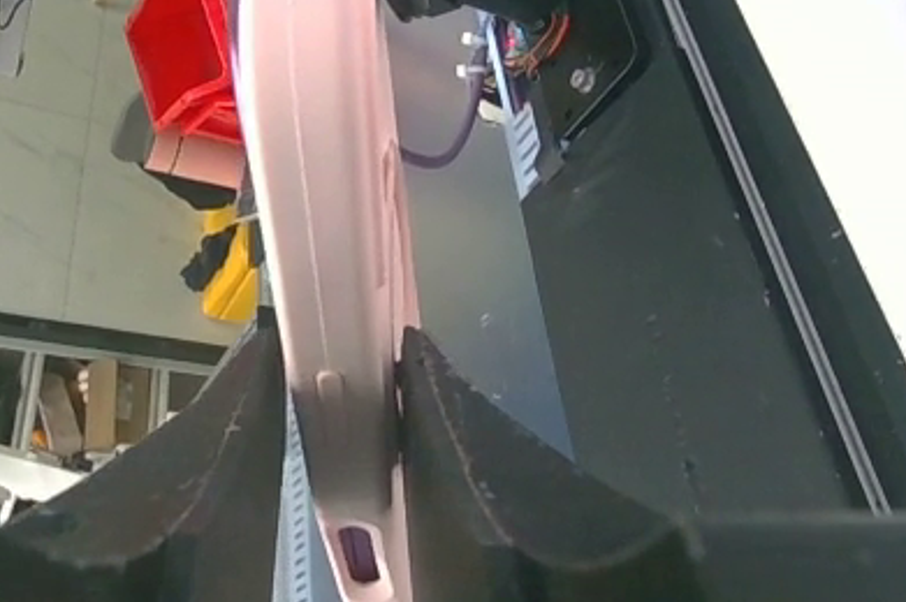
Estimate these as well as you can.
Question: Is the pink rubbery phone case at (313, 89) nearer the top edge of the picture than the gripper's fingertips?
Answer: yes

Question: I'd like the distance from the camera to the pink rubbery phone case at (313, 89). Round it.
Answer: 4 inches

